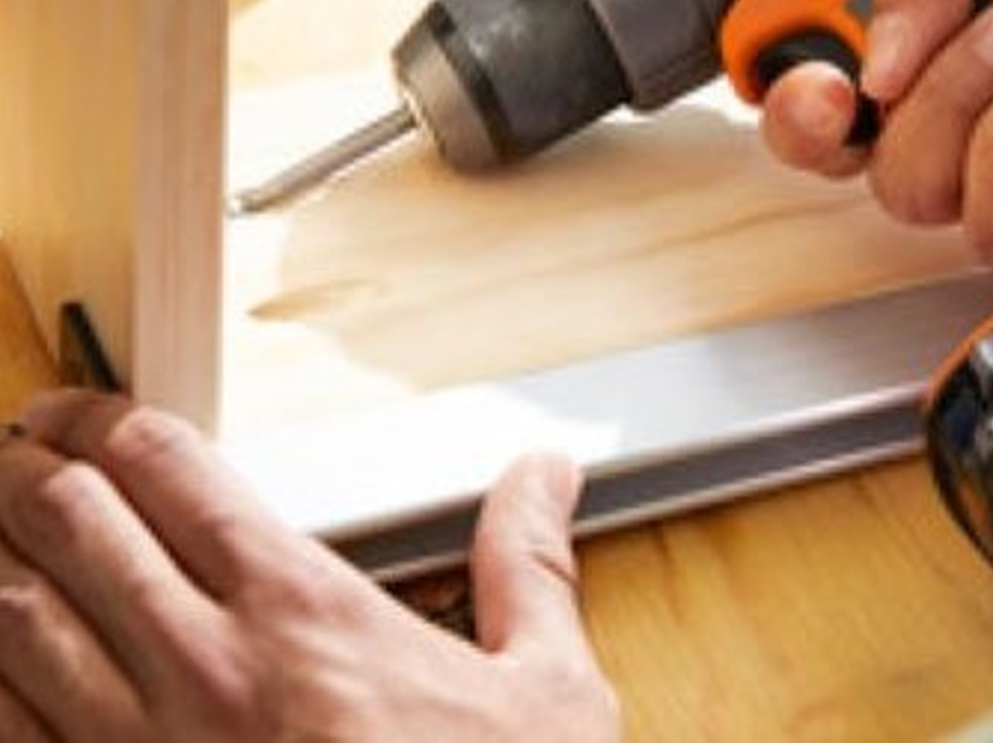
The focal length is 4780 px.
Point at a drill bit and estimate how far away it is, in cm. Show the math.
Location: (325, 164)
Endpoints: (230, 212), (414, 120)
Apparent size = √((414 - 230)² + (212 - 120)²) = 206 px
Physical size ≈ 4.8 cm
Depth = focal length × physical size / apparent size = 4780 × 4.8 / 206 = 111.4 cm
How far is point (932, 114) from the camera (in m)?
1.090
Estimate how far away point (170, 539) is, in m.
0.997
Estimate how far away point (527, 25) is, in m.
1.100
